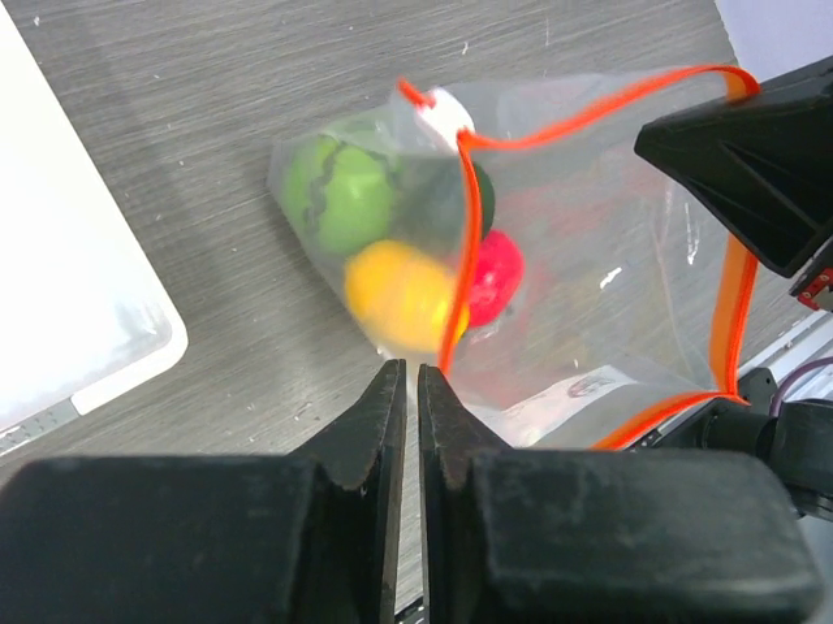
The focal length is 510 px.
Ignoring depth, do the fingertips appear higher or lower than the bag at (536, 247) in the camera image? Lower.
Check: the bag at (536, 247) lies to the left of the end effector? No.
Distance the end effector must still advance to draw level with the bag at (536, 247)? 0.247 m.
